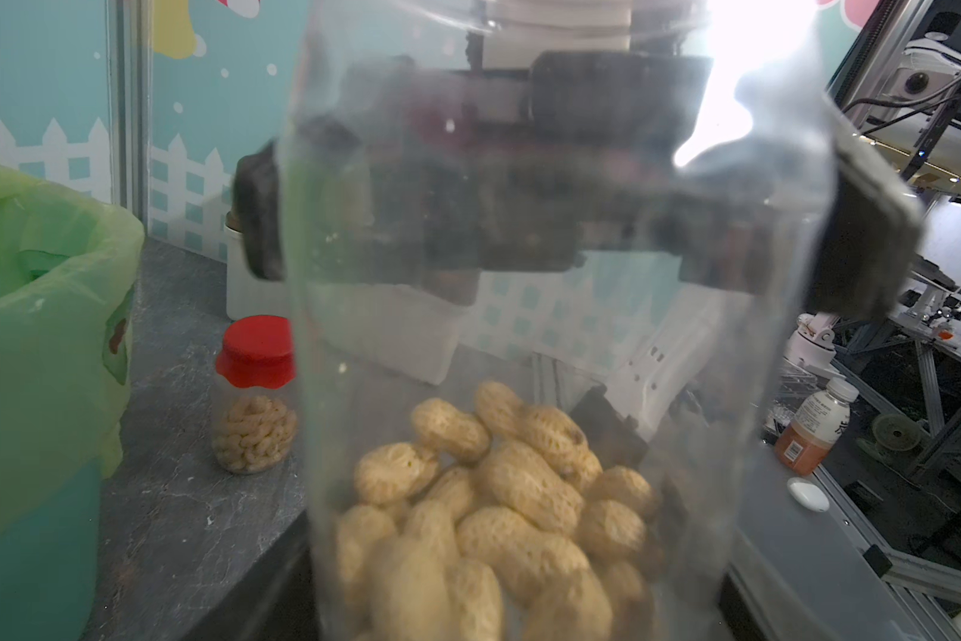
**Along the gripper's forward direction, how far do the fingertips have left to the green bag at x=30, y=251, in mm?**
Close to 115 mm.

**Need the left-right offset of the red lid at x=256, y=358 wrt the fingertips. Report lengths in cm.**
Looks like 20.7 cm to the left.

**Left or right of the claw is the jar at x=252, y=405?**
I'd say left.

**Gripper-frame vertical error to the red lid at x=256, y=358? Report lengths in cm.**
Move the gripper 11.7 cm down.

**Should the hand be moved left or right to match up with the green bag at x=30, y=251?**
From what I can see, left.

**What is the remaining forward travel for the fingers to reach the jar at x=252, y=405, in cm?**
About 20.4 cm along the axis.

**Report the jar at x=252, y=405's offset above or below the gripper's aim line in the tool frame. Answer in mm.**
Move 160 mm down.

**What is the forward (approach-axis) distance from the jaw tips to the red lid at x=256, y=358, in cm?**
Something like 21.1 cm.

